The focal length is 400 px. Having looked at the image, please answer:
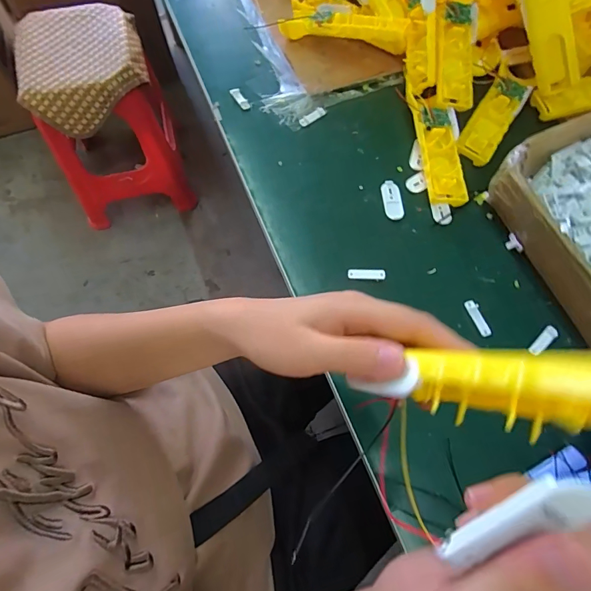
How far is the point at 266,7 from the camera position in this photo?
590mm

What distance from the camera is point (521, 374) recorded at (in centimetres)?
15.2

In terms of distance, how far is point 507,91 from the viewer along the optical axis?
1.584 feet

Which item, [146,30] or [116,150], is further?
[116,150]

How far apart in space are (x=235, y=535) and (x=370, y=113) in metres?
0.495

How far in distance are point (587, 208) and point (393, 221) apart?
0.589 feet

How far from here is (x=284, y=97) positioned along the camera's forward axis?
0.513m

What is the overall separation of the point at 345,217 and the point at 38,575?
1.267 feet

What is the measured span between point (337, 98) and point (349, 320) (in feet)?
1.308

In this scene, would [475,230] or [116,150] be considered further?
[116,150]

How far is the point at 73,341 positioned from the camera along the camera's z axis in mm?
320

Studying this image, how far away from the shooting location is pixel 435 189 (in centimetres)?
44.8

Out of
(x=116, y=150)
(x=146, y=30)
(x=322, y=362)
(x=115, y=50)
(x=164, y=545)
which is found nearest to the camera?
(x=322, y=362)

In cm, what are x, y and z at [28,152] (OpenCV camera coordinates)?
(-92.7, -49.6, 138.9)

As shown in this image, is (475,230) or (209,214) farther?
(209,214)

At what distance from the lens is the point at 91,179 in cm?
113.2

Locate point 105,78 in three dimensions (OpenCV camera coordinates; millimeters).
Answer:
(-437, -499, 921)

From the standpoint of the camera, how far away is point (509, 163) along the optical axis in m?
0.394

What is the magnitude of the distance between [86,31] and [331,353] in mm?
1169

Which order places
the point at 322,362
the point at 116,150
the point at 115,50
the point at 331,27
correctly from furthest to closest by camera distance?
1. the point at 116,150
2. the point at 115,50
3. the point at 331,27
4. the point at 322,362

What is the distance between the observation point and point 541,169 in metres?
0.404

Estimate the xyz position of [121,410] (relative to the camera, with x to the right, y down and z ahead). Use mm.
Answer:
(-149, 98, 342)

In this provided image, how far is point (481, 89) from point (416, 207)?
21.1 cm
